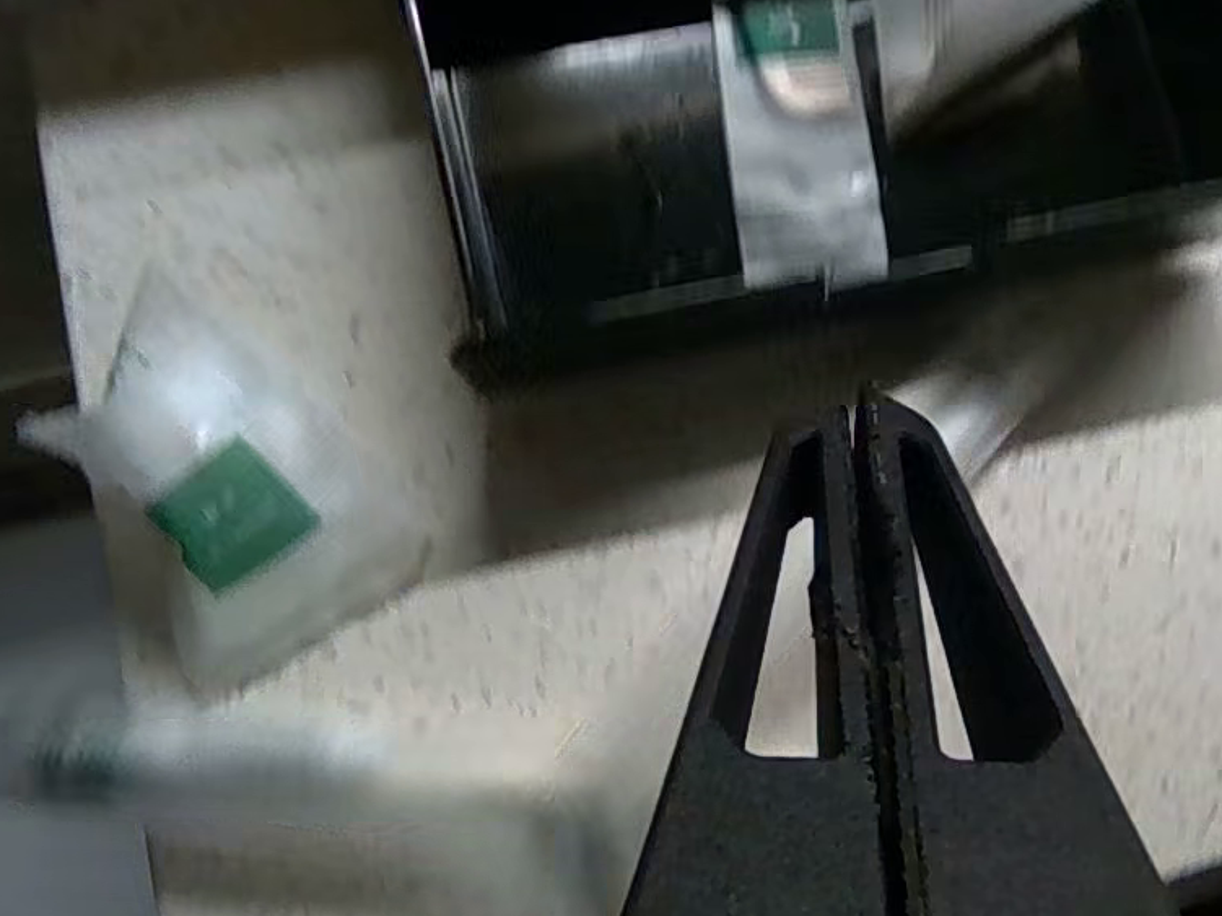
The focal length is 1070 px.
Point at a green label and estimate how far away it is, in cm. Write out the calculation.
Position in the image: (230, 518)
Endpoints: (191, 470), (272, 564)
Size in the image = sqrt((272 - 191)^2 + (564 - 470)^2) = 124 px
True size: about 2.7 cm
Distance from the camera = focal length * true size / size in the image = 1070 * 2.7 / 124 = 23.3 cm
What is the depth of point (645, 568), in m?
0.280
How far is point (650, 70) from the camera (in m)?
0.288
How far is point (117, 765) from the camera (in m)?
0.242
